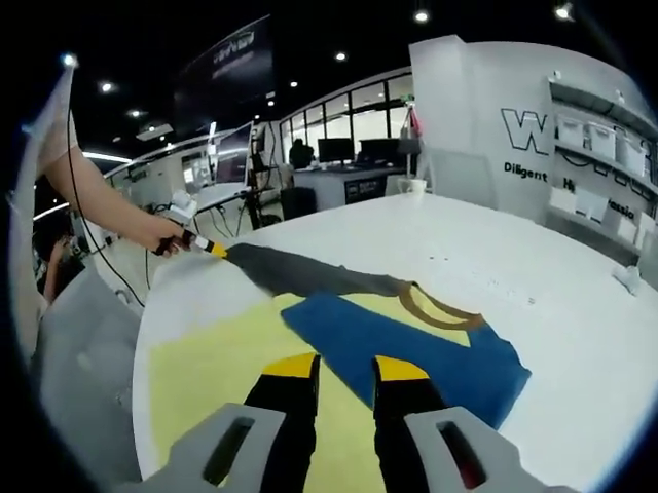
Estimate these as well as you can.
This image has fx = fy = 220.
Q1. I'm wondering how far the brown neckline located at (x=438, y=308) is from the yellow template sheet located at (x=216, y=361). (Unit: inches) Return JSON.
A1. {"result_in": 12.3}

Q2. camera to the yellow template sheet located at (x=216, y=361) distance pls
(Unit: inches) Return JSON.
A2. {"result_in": 8.7}

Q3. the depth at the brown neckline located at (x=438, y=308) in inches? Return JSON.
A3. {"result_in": 11.3}

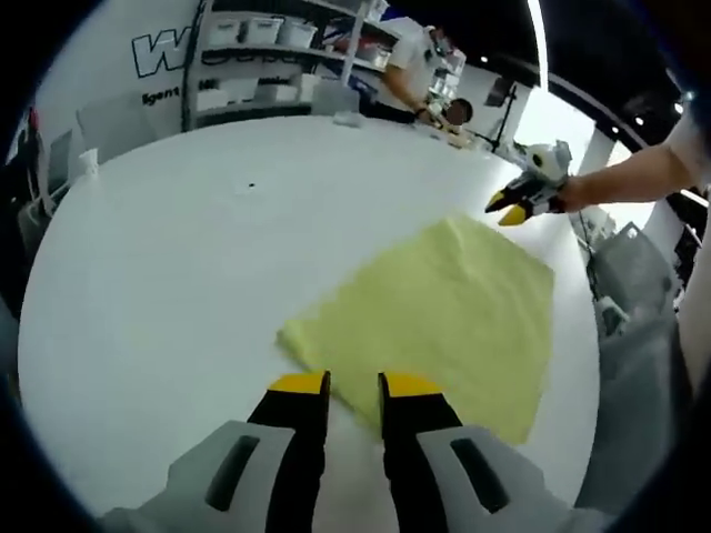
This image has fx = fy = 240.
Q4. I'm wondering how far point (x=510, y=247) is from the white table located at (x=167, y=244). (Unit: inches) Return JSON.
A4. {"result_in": 19.4}

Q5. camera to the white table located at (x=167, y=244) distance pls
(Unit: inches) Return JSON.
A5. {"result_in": 7.8}

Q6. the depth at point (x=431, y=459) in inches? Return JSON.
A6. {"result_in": 1.8}

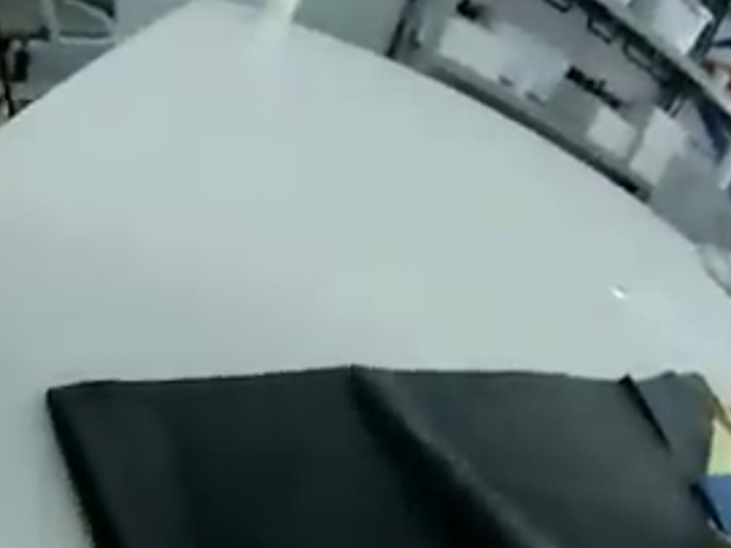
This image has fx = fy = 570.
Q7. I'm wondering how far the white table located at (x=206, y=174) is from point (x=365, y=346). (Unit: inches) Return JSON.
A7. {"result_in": 5.3}

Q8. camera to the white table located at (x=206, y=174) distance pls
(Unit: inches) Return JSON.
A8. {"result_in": 11.7}

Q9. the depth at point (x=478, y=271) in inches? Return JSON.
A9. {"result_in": 14.0}

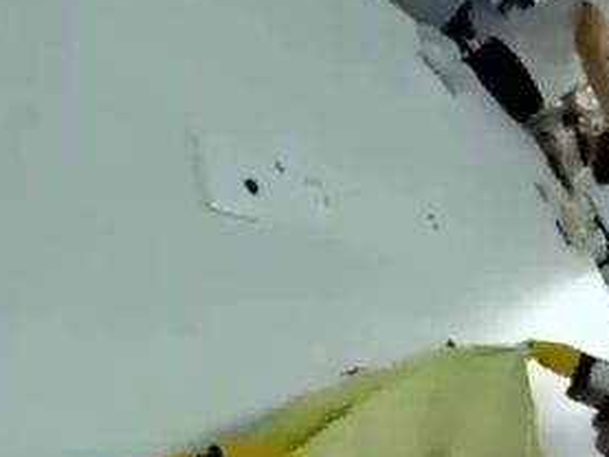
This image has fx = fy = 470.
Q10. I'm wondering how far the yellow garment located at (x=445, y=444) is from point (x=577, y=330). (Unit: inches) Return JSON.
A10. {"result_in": 27.4}

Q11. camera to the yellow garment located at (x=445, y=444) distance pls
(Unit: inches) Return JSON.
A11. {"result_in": 9.8}

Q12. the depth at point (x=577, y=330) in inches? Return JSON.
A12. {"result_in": 30.7}

